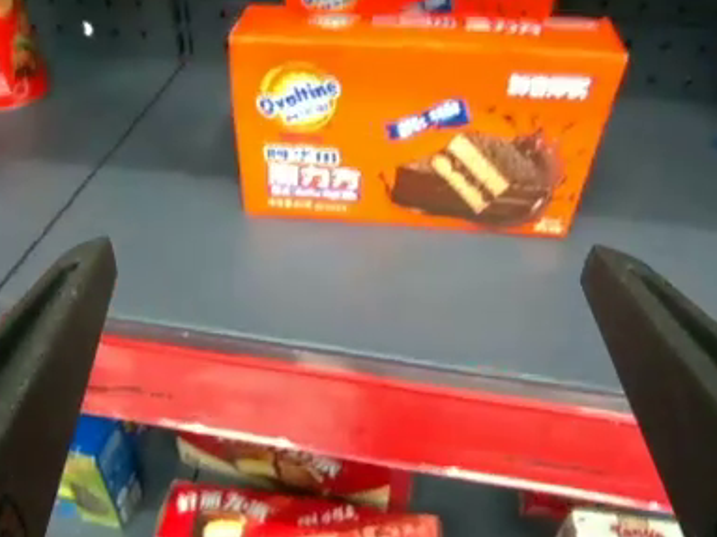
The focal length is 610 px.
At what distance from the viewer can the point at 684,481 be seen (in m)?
0.095

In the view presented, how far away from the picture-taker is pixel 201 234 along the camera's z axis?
0.332m

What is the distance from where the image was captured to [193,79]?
1.552 ft

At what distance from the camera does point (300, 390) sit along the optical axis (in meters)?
0.268

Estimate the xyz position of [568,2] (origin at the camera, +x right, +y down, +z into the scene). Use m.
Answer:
(0.150, -0.192, 0.456)

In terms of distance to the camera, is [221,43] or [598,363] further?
[221,43]

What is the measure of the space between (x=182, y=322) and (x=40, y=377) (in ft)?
0.653

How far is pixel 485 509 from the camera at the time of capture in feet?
2.116

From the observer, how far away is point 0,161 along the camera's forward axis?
0.372 m

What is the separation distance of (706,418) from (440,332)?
20.1 cm

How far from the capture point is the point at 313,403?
0.270 meters

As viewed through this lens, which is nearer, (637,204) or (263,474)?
(637,204)

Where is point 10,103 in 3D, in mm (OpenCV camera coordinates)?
(-255, -121, 425)

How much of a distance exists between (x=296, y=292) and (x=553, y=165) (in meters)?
0.151

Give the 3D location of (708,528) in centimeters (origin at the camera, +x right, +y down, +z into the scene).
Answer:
(4.9, 3.7, 8.9)

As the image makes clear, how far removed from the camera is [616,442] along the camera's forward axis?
0.861 ft

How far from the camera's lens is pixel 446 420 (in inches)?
10.50

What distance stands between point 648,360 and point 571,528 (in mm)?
484

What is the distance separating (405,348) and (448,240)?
0.296 ft

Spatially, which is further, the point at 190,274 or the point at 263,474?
the point at 263,474

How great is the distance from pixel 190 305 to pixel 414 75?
0.155m

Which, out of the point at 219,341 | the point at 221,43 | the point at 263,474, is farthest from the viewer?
the point at 263,474

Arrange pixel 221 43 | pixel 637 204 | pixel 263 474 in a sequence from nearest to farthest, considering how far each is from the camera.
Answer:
pixel 637 204 → pixel 221 43 → pixel 263 474
